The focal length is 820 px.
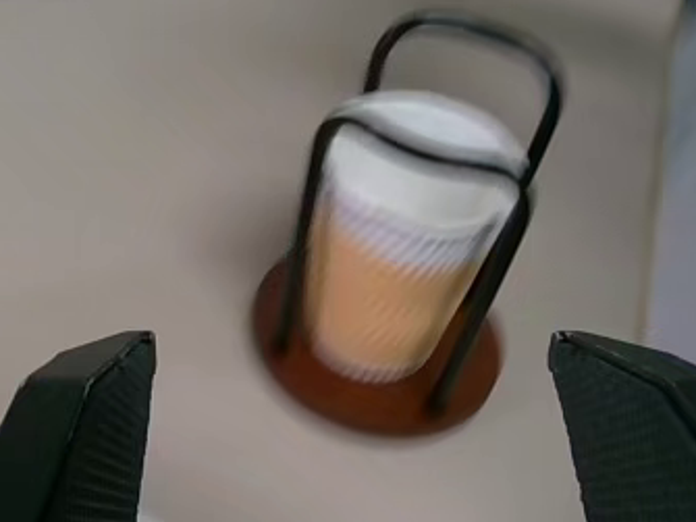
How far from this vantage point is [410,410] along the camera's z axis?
306 mm

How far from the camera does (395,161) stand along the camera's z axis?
0.259 m

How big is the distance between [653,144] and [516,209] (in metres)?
0.249

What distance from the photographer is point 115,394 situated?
84mm

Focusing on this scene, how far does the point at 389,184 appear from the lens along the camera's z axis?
258 mm

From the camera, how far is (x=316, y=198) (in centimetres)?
26.9

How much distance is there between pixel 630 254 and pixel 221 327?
0.201 metres

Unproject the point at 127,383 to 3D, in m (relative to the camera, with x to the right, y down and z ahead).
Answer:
(-0.025, 0.014, 0.089)

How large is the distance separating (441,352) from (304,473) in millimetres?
72

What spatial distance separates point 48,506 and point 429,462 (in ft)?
0.830

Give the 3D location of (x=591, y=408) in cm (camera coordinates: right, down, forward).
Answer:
(2.8, 1.7, 9.7)

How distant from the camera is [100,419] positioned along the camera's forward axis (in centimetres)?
7.8

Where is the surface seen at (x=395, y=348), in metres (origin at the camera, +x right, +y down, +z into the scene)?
(0.017, 0.031, 0.295)

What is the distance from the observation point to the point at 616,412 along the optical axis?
0.090 metres

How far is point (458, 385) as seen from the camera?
12.52 inches

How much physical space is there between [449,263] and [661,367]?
179 millimetres

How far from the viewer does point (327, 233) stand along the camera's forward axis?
0.891ft

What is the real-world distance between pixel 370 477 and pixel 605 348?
0.211m
